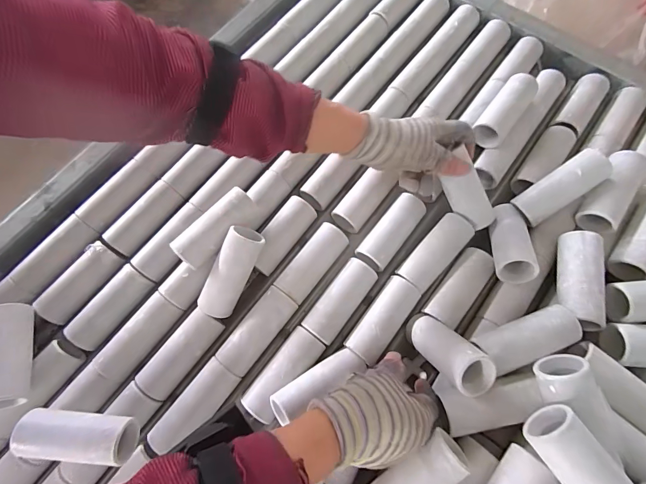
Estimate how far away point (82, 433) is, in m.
0.322
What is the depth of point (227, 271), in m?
0.372
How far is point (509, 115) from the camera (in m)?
0.445
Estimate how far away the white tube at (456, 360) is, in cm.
35.2
